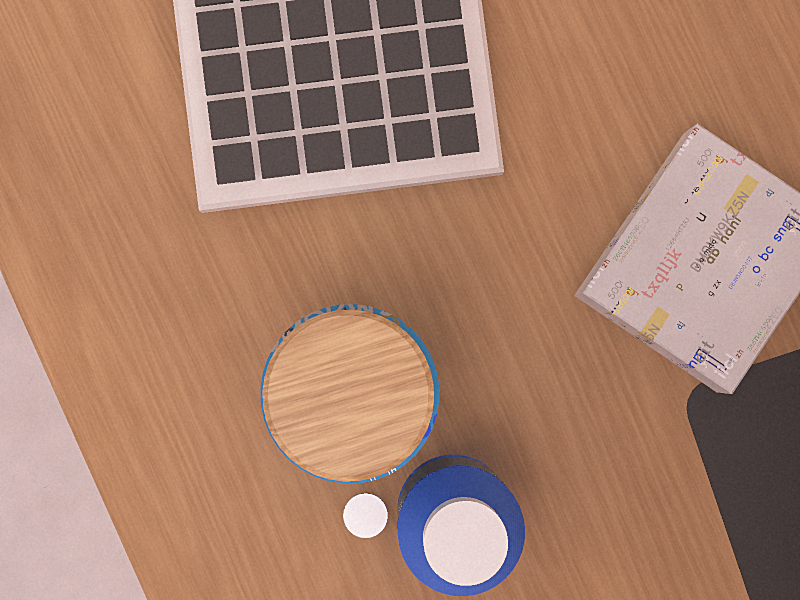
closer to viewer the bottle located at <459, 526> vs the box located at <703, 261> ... bottle
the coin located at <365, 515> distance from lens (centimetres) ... 58
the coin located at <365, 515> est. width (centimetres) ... 2
